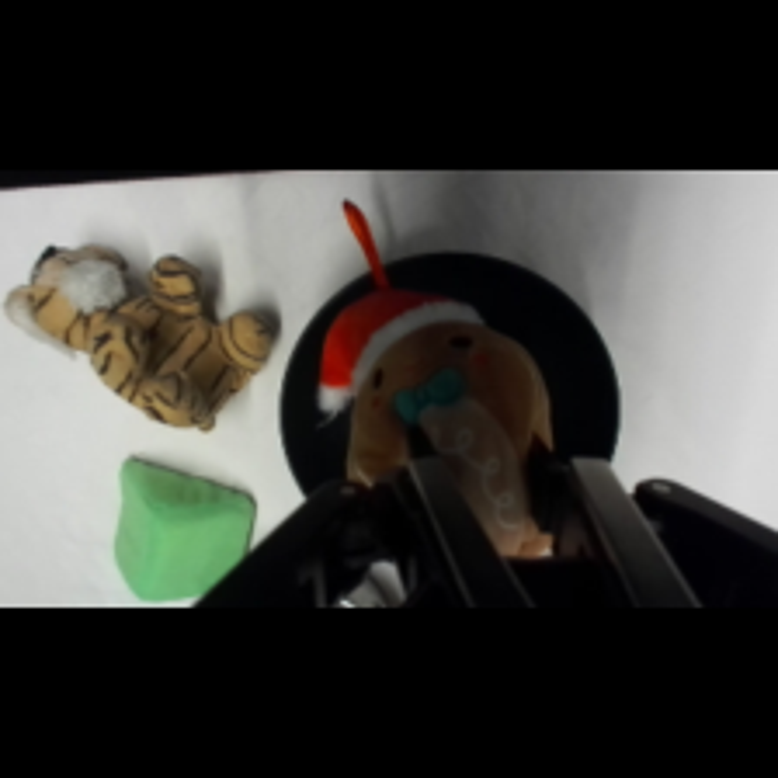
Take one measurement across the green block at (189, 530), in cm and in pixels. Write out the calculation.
True size ≈ 8.8 cm
Opposite edges: (120, 526), (251, 534)
Size in pixels = √((251 - 120)² + (534 - 526)²) = 131 px
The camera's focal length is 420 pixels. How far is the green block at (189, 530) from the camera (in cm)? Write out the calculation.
Distance from the camera = focal length × true size / size in pixels = 420 × 8.8 / 131 = 28.2 cm
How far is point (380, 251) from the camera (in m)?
0.254
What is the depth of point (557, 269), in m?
0.249
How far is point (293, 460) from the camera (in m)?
0.228
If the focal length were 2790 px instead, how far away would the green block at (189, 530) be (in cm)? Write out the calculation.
Distance from the camera = focal length × true size / size in pixels = 2790 × 8.8 / 131 = 187.4 cm
